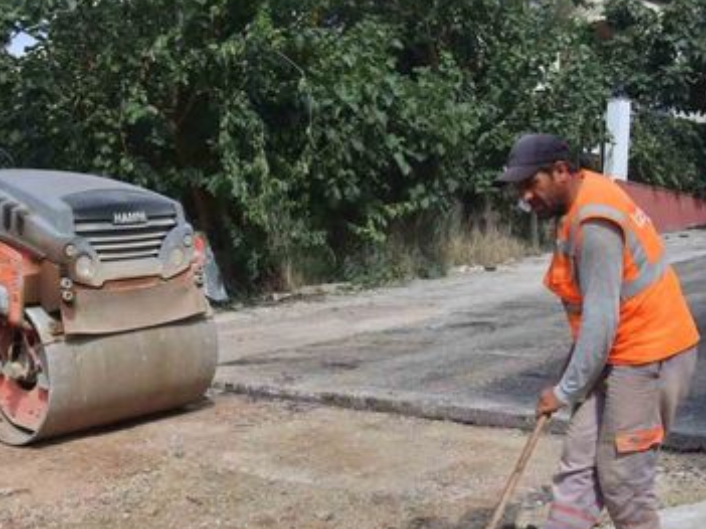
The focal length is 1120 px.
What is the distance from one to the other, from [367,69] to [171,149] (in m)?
2.39

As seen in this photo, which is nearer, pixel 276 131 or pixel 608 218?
pixel 608 218

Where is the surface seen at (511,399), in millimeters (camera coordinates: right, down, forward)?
(1011, 859, 7264)

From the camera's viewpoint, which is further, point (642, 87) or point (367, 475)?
point (642, 87)

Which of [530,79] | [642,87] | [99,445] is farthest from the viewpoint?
[642,87]

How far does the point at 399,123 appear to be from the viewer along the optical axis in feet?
49.2

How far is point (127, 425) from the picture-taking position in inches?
268

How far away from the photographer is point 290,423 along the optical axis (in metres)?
6.87

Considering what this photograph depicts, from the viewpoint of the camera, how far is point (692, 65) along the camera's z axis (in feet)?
76.8

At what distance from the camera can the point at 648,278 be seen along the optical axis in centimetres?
394

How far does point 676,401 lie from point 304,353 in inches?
211

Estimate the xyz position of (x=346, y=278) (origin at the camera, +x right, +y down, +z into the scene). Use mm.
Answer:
(-82, 182, 14575)

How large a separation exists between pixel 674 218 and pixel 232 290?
12851mm

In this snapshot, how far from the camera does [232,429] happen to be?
6716mm

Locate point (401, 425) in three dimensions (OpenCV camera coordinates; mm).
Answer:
(287, 967, 6802)

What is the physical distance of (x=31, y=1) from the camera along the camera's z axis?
1025 centimetres

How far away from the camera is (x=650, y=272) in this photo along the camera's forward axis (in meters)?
3.93

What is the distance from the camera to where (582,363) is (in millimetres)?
3840

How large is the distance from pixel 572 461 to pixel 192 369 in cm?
328

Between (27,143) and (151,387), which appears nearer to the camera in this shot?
(151,387)

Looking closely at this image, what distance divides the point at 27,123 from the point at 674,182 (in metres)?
15.4

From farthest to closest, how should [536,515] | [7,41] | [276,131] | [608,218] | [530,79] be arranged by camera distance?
1. [530,79]
2. [276,131]
3. [7,41]
4. [536,515]
5. [608,218]

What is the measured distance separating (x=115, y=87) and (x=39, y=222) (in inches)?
221
